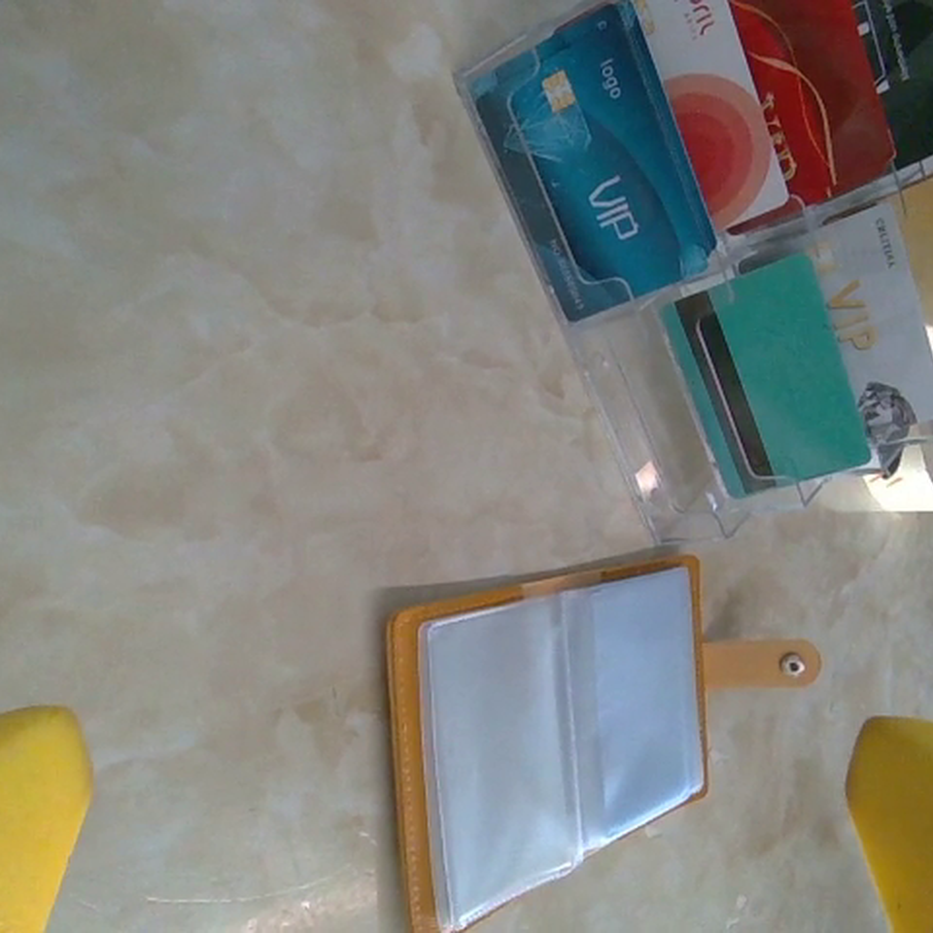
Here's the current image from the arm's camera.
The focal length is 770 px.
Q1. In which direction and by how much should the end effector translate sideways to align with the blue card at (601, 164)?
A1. right 4.5 cm

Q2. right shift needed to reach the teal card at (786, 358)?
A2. yes

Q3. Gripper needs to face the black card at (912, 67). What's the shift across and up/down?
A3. right 15.1 cm, up 8.3 cm

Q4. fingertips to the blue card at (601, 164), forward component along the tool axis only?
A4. 20.9 cm

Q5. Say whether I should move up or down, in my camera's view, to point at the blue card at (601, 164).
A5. up

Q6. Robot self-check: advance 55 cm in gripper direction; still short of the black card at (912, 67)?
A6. no

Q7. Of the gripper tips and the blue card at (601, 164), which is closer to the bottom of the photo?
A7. the gripper tips

